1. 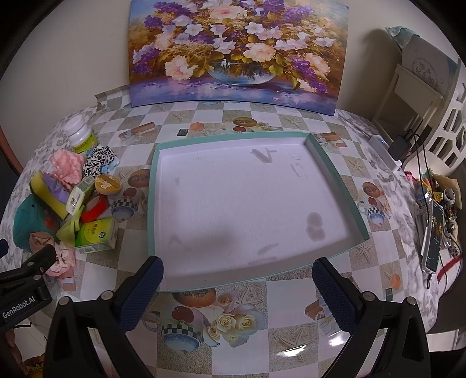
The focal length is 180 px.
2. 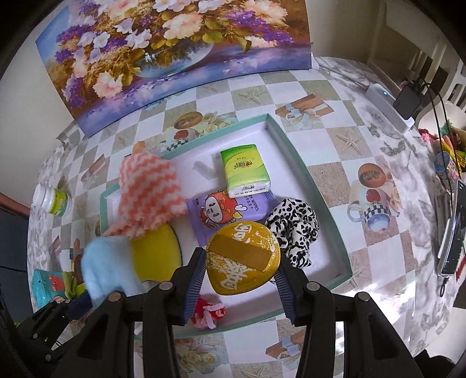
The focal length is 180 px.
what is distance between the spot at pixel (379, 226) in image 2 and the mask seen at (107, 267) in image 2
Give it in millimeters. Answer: roughly 320 mm
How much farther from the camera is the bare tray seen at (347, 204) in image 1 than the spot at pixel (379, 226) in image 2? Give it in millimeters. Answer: 67 mm
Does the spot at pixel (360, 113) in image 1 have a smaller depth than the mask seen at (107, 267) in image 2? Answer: no
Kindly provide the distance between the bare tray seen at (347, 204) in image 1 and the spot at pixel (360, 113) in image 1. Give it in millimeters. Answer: roughly 512 mm
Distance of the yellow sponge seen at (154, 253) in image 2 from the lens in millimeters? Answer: roughly 187 mm
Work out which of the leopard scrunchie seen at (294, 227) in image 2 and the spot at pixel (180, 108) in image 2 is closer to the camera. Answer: the leopard scrunchie seen at (294, 227) in image 2
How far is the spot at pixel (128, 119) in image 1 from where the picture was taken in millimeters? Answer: roughly 368 mm
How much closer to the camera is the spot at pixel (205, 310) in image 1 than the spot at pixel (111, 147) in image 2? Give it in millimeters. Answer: 124 mm
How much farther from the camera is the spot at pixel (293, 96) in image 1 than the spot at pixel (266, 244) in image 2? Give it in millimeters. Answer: 293 mm
